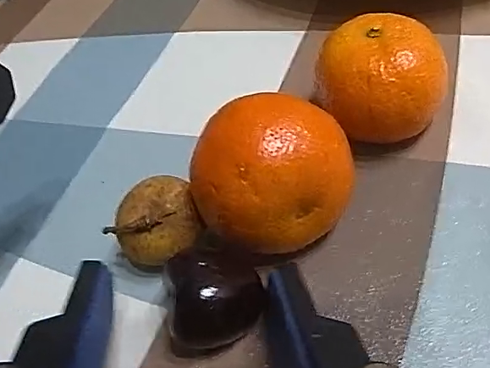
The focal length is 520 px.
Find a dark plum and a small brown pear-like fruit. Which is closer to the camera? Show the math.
Dark plum: at (212, 300), depth ≈ 11.9 cm
Small brown pear-like fruit: at (157, 221), depth ≈ 14.0 cm
Depths: 11.9 < 14.0
Closer to the camera: dark plum
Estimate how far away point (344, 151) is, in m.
0.125
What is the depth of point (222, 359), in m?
0.127
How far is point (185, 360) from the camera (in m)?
0.130
